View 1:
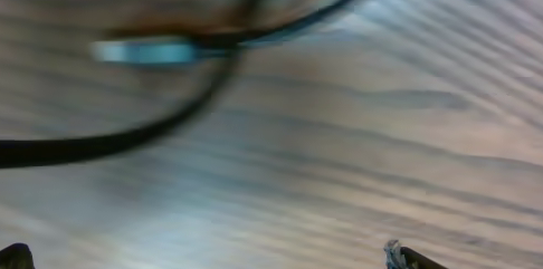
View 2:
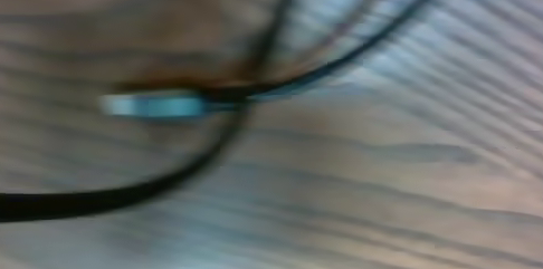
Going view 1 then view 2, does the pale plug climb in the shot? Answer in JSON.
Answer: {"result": "no"}
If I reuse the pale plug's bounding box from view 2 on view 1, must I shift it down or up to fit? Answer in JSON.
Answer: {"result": "up"}
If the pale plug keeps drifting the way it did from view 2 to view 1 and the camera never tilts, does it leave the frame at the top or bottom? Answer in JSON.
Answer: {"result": "top"}
